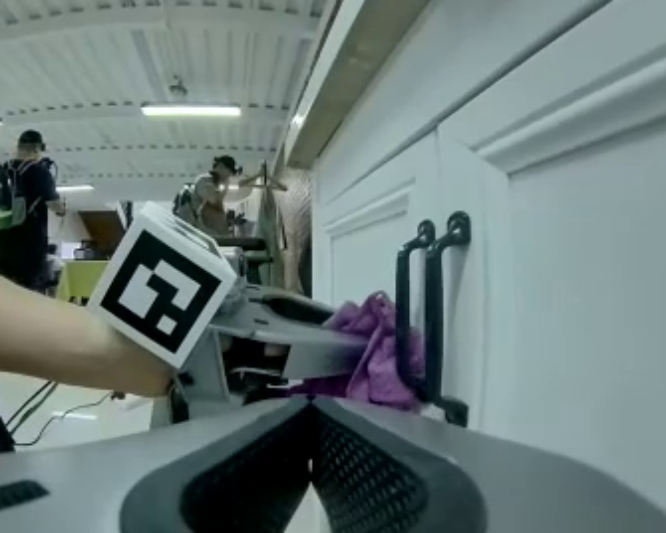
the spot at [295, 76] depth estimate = 315.7 centimeters.
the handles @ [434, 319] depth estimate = 15.8 centimeters.
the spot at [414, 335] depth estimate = 20.2 centimeters.
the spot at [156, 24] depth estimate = 190.5 centimeters.
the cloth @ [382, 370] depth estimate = 20.0 centimeters.
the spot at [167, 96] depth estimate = 322.0 centimeters.
